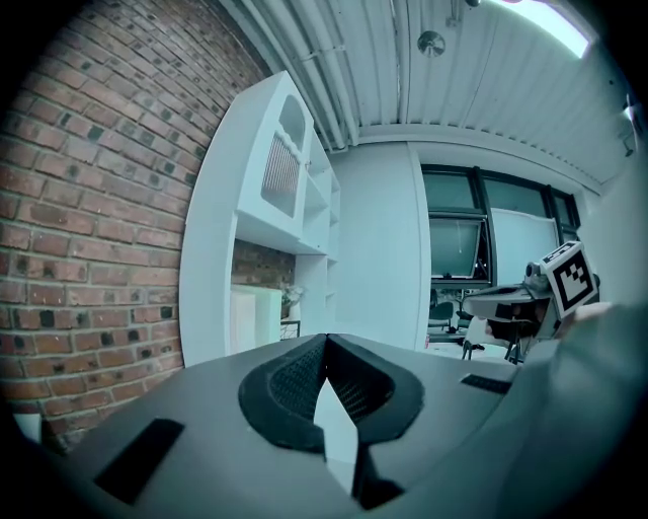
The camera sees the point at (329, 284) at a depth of 1.20 m.
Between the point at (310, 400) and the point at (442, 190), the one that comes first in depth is the point at (310, 400).
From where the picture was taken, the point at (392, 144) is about 1.50 m away.
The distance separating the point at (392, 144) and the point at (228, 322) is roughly 2.19 m.
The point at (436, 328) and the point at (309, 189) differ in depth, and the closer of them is the point at (309, 189).
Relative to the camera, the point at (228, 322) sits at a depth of 0.28 m.
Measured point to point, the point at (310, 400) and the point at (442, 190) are 2.40 m apart.
